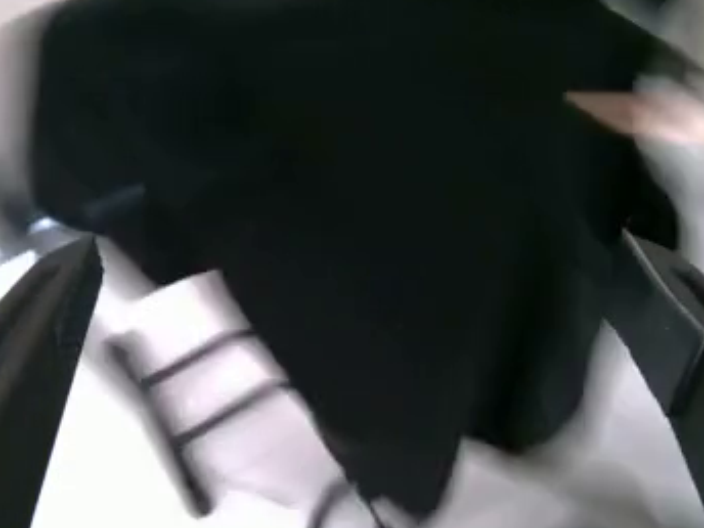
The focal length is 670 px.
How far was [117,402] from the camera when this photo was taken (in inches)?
48.38

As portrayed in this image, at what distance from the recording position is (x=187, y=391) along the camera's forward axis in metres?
1.246

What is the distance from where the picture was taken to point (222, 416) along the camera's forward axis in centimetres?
121.7

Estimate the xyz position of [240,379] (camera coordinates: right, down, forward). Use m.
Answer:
(-0.213, 0.222, 1.259)

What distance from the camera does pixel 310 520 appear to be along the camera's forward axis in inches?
43.90

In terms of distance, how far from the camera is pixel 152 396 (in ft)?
4.066

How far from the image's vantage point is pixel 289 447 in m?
1.186

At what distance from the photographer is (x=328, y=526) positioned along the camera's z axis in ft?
3.626

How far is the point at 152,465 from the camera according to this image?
1166 millimetres

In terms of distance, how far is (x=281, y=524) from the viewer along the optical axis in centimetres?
111.2
